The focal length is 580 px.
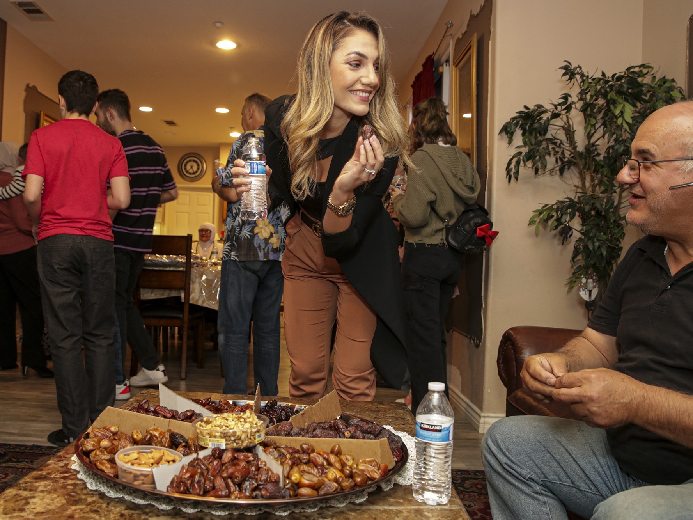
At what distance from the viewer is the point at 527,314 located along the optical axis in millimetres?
2993

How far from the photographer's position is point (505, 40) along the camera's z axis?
291 cm

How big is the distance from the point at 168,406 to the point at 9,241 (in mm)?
3045

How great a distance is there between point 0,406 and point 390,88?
2747mm

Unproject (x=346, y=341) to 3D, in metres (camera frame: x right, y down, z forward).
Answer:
(0.00, 0.24, 1.69)

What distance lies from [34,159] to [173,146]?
9.08 metres

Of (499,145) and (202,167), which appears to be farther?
(202,167)

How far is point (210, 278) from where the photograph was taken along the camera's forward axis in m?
4.17

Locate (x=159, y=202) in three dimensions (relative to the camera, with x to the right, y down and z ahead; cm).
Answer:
(-106, -33, 329)

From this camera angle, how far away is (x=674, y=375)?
1.16 metres

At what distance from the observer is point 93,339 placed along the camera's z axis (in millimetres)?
2524

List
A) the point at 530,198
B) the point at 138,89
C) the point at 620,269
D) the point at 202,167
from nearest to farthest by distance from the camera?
the point at 620,269 < the point at 530,198 < the point at 138,89 < the point at 202,167

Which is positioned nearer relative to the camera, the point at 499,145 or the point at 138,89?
the point at 499,145

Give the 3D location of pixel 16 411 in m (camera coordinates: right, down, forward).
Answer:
(-1.71, 0.79, 3.01)

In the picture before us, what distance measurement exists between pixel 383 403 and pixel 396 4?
364cm

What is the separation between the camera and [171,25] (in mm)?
4855

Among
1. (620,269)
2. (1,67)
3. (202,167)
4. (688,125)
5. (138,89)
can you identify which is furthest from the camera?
(202,167)

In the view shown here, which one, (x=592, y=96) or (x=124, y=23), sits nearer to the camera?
(x=592, y=96)

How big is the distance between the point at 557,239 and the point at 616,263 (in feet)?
0.97

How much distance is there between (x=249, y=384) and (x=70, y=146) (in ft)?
6.59

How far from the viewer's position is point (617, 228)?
2.50m

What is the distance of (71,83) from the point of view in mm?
2416

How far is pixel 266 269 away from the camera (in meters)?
2.68
